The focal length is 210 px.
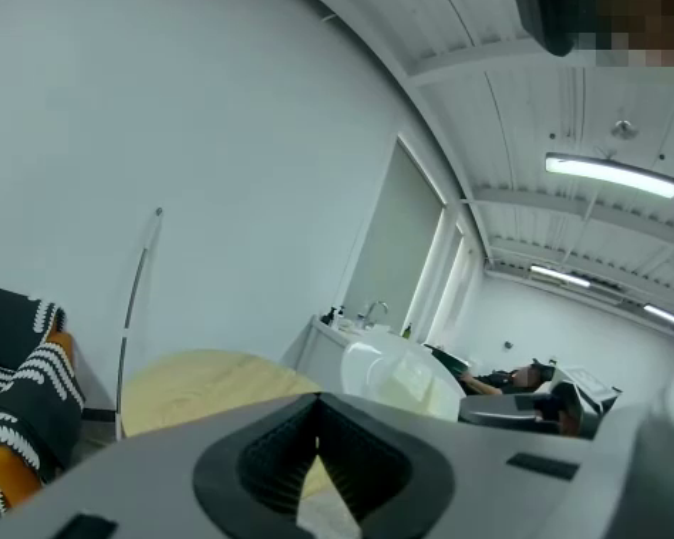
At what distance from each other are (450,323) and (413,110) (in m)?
4.04

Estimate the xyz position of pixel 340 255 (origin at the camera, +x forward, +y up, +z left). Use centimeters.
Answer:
(144.3, 9.6, -2.4)

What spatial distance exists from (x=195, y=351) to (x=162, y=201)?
0.62m

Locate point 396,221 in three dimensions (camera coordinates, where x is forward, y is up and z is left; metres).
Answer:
(2.069, 0.474, -0.574)

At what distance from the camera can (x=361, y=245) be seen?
62.07 inches

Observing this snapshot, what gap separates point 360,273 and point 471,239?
10.526 ft

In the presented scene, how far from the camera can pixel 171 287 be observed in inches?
31.03

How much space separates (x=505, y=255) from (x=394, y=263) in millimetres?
3616

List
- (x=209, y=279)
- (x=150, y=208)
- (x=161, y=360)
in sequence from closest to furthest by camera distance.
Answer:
1. (x=161, y=360)
2. (x=150, y=208)
3. (x=209, y=279)

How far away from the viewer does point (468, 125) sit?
1.85m

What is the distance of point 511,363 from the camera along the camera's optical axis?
386.5 cm

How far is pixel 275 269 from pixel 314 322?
17.66 inches

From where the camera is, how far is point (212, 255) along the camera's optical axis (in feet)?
2.95

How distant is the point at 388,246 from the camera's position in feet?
6.75

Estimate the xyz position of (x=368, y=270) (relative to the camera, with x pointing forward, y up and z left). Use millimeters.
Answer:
(1913, -11, -285)

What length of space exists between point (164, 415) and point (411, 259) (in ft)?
8.25

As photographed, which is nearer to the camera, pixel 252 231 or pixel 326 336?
pixel 252 231

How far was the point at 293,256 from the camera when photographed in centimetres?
119.7

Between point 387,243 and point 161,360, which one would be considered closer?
point 161,360

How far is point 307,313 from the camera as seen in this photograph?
4.400 feet

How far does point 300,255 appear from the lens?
4.033 feet

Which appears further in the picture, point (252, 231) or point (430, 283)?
point (430, 283)

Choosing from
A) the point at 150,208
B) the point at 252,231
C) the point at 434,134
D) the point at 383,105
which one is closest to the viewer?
the point at 150,208
